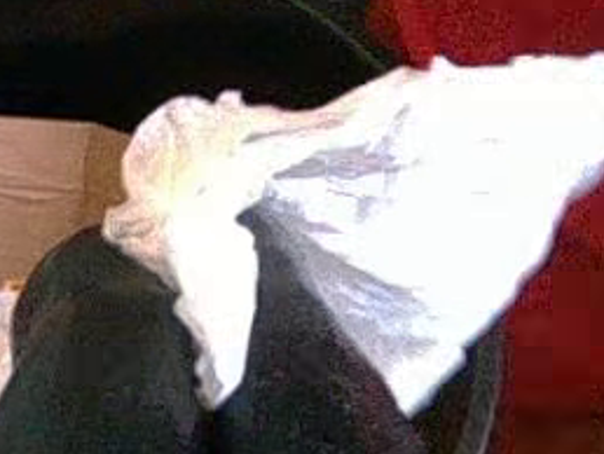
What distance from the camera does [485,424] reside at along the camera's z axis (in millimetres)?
332

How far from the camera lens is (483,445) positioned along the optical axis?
33.1cm

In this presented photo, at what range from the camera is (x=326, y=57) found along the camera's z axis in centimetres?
38.4

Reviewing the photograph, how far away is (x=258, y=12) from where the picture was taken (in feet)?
1.281

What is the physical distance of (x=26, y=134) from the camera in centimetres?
40.6

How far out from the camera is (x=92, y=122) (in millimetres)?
450

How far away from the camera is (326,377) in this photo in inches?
2.61

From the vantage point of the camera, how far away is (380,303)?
106mm

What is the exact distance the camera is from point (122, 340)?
0.064m
